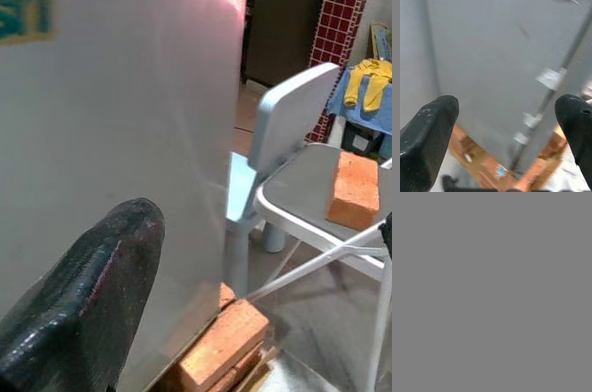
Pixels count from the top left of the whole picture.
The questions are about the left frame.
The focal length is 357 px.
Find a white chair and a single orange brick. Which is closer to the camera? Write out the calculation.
White chair: at (319, 182), depth ~ 85.2 cm
Single orange brick: at (354, 189), depth ~ 76.0 cm
Compare the depths: 76.0 < 85.2
Answer: single orange brick
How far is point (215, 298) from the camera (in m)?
0.710
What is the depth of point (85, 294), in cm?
6.1
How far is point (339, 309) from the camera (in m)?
1.049
